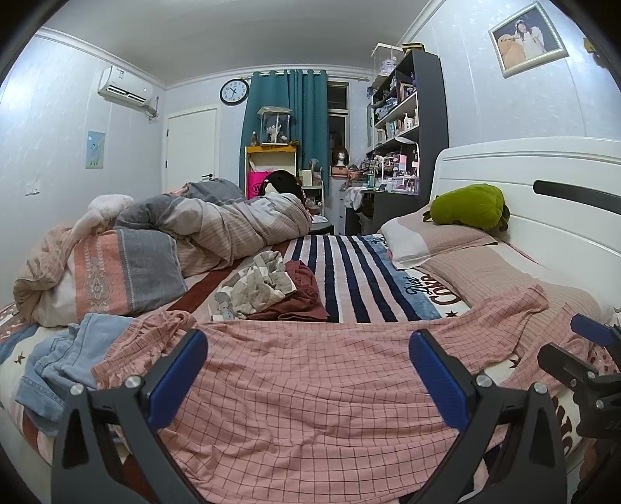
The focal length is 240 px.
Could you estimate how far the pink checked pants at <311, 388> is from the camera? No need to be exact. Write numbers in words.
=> Two hundred ninety-three millimetres
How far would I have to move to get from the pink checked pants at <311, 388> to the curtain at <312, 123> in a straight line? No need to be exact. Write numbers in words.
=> Three thousand twenty-one millimetres
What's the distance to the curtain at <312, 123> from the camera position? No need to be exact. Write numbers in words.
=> Two thousand six hundred thirty-five millimetres
